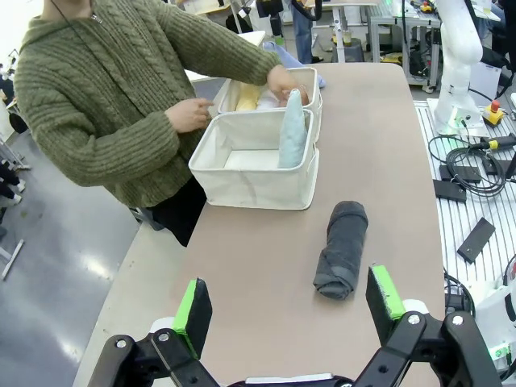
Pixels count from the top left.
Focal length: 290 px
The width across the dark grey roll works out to 7.2 centimetres.
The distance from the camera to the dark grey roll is 53.0 centimetres.
